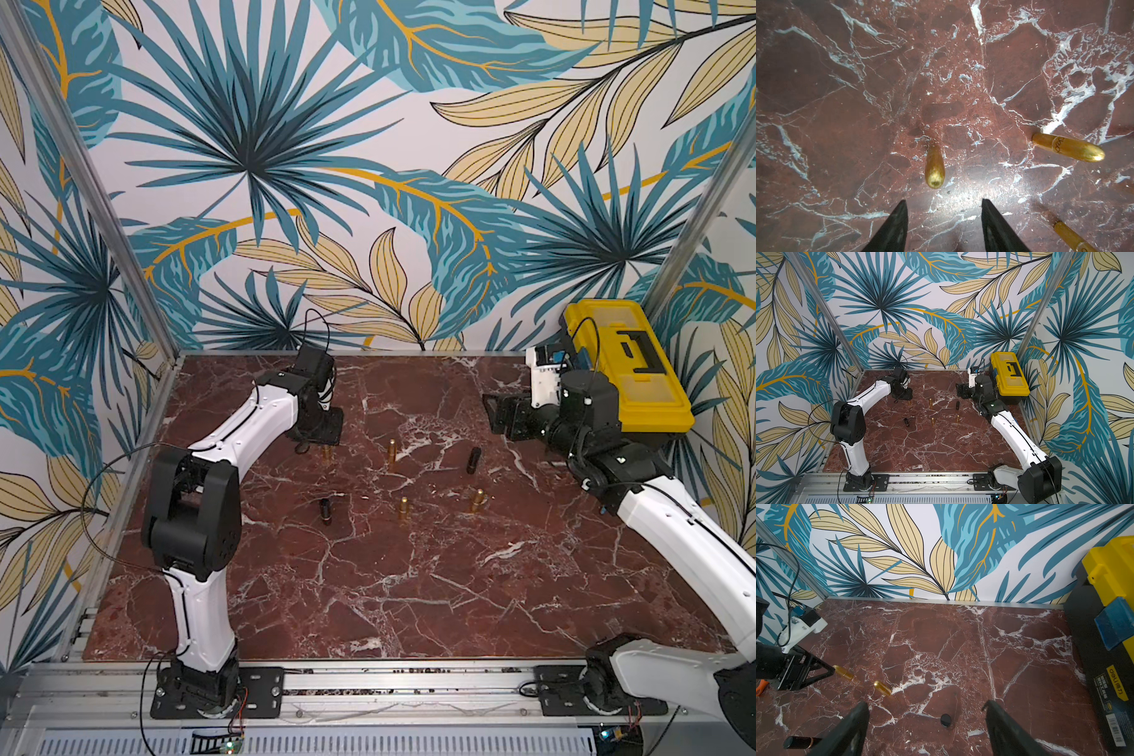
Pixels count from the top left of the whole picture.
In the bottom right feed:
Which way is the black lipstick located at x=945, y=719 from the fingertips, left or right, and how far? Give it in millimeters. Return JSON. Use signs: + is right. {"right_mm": 34}
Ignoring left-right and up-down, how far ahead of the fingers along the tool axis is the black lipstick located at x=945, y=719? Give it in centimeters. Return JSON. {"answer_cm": 9.8}
